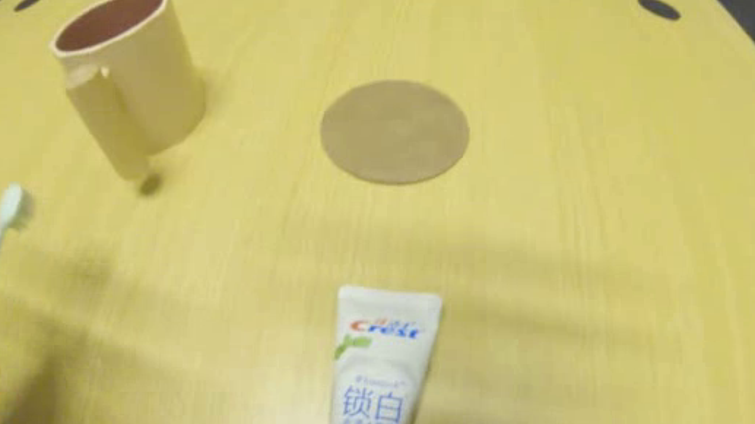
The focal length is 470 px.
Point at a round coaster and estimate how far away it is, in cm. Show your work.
Pixel: (393, 127)
Edge pixels: (322, 132), (468, 132)
Apparent size = 468 - 322 = 146 px
Actual size ≈ 9.3 cm
Distance from the camera = focal length · actual size / apparent size = 470 · 9.3 / 146 = 29.9 cm
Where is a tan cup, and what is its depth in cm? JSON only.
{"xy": [133, 84], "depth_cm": 21.1}
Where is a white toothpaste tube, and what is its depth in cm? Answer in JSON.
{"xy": [387, 318], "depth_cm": 21.0}
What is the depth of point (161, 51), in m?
0.212
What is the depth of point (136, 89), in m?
0.215
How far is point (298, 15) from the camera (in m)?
0.357
